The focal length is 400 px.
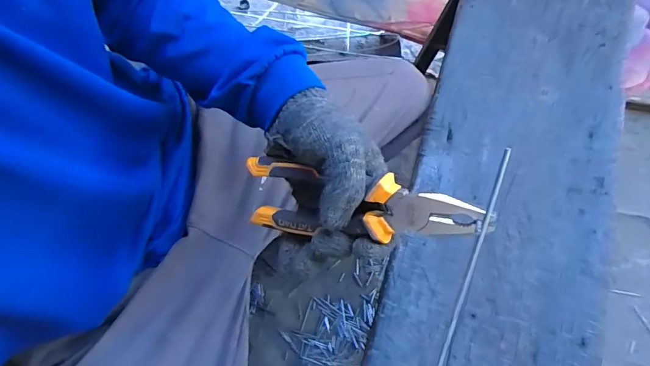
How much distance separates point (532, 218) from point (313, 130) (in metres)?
0.346

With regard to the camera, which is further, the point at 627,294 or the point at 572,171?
the point at 627,294

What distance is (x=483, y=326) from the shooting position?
45.2 centimetres

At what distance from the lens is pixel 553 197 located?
0.502 m

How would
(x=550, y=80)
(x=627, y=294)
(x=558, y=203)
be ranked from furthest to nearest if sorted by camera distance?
1. (x=627, y=294)
2. (x=550, y=80)
3. (x=558, y=203)

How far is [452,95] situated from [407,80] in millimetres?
67

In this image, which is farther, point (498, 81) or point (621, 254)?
point (621, 254)

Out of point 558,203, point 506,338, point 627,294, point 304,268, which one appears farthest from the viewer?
point 627,294

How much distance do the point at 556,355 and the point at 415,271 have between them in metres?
0.175

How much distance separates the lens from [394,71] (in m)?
0.537

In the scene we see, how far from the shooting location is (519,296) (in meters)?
0.464

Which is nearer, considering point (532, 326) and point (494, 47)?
point (532, 326)

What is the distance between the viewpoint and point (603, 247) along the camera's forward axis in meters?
0.479

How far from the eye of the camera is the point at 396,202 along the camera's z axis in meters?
0.289

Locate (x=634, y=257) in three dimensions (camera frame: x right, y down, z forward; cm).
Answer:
(67.6, 16.3, 87.7)

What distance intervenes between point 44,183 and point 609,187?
1.940ft

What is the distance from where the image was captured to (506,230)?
1.593ft

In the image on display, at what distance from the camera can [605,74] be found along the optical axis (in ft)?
1.835

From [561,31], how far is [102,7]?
0.594 meters

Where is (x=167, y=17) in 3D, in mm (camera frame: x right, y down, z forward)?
(-133, -140, 339)

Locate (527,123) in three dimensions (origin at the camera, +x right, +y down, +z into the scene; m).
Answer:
(0.272, -0.080, 0.538)

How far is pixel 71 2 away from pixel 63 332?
0.257 m

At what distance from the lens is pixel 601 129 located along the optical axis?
531mm
